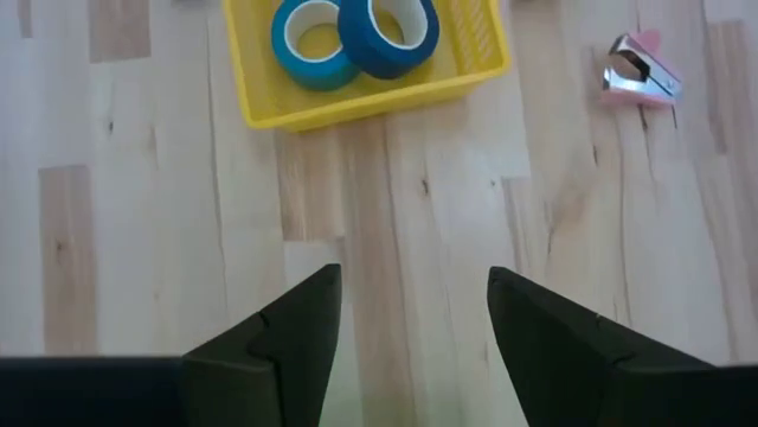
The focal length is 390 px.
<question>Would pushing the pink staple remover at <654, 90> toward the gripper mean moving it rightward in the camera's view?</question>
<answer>no</answer>
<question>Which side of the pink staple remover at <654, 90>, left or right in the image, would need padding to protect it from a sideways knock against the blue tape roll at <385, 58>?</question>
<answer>left</answer>
